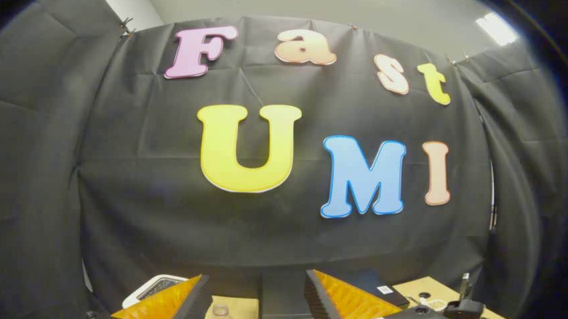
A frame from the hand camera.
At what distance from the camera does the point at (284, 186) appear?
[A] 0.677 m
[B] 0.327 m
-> A
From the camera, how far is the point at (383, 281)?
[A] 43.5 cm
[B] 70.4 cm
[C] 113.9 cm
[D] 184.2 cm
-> A
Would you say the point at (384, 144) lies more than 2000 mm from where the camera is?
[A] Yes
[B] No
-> B
